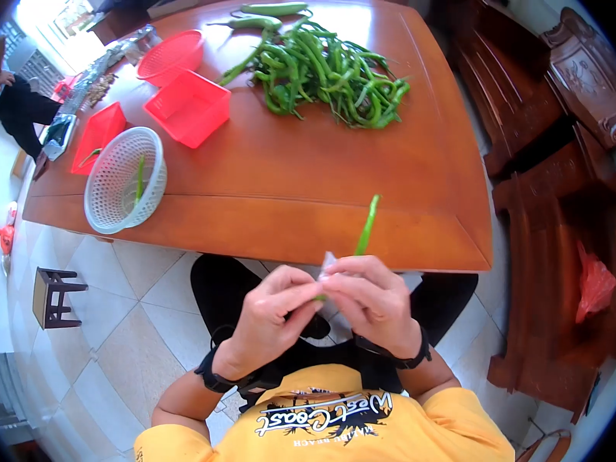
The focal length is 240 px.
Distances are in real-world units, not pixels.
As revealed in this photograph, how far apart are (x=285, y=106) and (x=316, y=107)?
0.065m

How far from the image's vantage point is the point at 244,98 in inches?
14.93

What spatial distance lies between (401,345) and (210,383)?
0.721ft

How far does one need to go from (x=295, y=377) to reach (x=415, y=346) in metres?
0.229

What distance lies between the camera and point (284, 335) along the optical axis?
21.8cm

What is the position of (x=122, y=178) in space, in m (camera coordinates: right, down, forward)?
(-0.356, -0.103, 0.347)

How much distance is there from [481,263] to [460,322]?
72.6 centimetres

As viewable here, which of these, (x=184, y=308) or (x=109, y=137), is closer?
(x=109, y=137)

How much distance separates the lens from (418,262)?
12.37 inches

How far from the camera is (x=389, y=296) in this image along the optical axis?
20.2 cm

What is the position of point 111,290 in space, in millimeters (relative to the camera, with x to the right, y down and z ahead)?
(-986, 302, 864)

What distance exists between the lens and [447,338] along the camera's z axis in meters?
0.826

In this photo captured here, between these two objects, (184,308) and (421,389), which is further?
(184,308)

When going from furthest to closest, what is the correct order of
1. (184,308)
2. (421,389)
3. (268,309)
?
(184,308), (421,389), (268,309)

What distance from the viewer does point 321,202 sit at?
330mm

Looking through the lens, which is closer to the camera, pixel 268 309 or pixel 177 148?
pixel 268 309

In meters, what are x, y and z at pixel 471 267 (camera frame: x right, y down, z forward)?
(0.265, 0.058, 0.315)

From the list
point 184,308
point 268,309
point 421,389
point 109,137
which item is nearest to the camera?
point 268,309

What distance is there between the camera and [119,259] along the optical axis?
851 millimetres

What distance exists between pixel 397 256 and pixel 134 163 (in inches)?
19.32

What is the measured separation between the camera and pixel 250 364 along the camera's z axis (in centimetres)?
21.0

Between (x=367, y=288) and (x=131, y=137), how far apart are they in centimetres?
43.4

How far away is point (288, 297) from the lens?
222 millimetres
